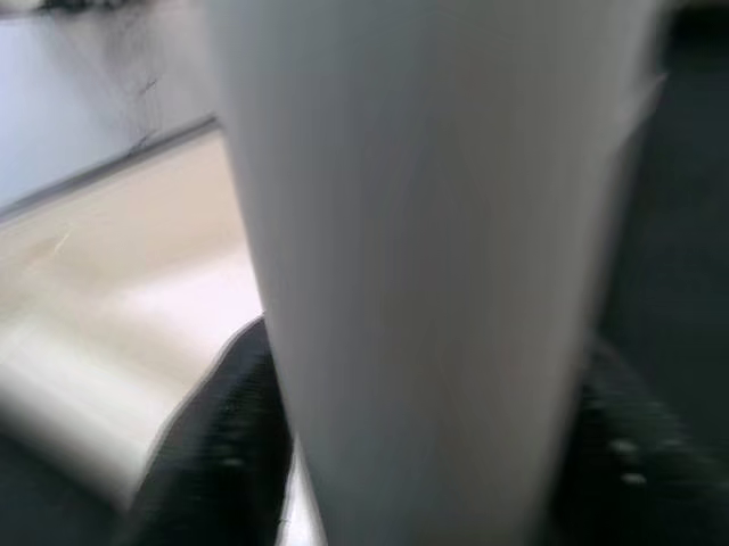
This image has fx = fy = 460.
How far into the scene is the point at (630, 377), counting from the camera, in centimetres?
Roughly 6.4cm from the viewpoint.
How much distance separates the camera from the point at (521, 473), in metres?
Estimated at 0.060m.
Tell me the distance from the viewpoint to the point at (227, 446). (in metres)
It's roughly 0.060m from the lens.
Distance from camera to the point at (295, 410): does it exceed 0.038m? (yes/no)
yes
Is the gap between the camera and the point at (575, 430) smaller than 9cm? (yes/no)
yes
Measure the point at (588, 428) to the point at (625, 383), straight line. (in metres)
Best guess: 0.009m.
